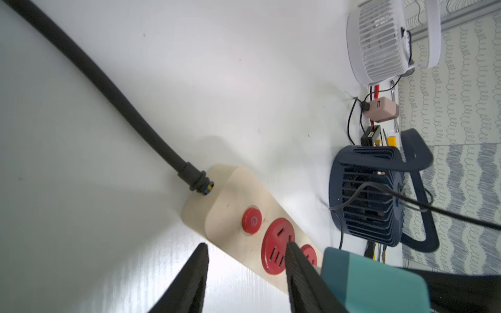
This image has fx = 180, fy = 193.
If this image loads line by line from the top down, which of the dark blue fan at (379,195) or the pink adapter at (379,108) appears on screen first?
the pink adapter
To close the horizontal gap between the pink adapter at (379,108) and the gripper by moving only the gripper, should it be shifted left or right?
right
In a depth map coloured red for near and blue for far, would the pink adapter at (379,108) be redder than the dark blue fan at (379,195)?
no
